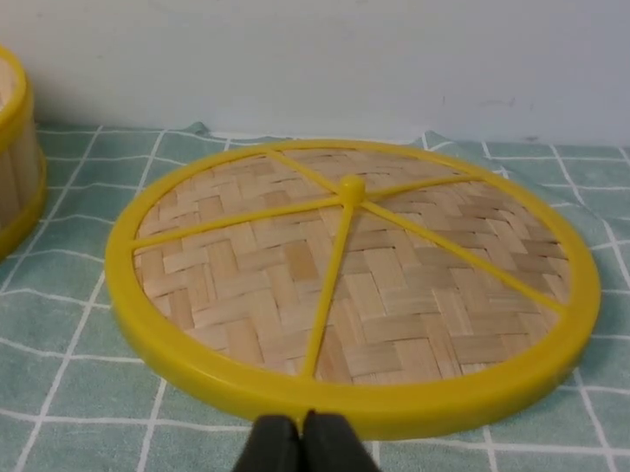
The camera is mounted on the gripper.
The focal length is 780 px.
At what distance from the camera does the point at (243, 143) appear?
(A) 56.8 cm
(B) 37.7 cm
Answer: (A)
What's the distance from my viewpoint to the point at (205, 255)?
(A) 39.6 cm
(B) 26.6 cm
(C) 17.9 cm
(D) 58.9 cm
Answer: (A)
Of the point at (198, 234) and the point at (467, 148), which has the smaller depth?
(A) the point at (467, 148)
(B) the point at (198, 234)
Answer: (B)
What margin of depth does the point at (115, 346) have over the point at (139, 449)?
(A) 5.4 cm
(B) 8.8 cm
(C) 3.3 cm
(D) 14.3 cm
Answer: (A)
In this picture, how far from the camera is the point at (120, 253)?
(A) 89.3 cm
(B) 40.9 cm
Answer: (B)
